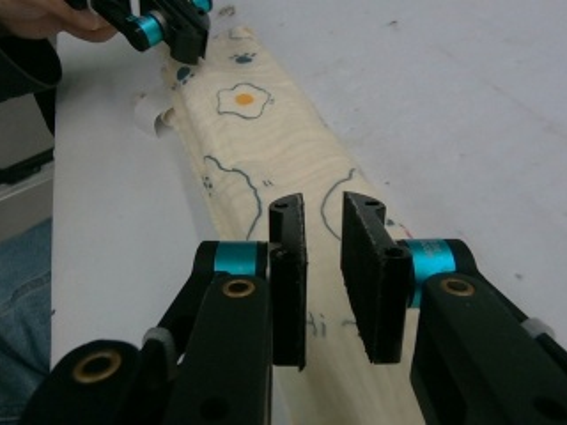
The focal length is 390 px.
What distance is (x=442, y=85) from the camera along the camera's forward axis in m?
0.216

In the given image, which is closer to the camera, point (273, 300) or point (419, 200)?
point (273, 300)

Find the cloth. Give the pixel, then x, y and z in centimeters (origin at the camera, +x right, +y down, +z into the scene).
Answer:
[280,151], at (-0.1, -3.2, 20.2)

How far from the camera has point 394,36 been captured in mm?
255

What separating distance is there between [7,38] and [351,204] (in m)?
0.327

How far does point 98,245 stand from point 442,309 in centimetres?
20.2

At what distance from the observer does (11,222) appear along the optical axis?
1.298m

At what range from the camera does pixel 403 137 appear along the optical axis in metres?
0.201

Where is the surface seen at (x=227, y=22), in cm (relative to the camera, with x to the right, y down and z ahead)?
(-4.8, -16.4, 33.0)

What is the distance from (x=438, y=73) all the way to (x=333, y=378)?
17.9 centimetres

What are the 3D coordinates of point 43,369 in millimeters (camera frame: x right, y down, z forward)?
(-190, 124, 302)

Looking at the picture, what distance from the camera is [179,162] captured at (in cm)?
23.9

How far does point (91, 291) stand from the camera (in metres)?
0.198

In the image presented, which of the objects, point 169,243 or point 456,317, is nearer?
point 456,317

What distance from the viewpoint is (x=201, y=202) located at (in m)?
0.213

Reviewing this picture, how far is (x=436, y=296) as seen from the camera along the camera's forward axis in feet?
0.216

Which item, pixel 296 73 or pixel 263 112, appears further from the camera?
pixel 296 73
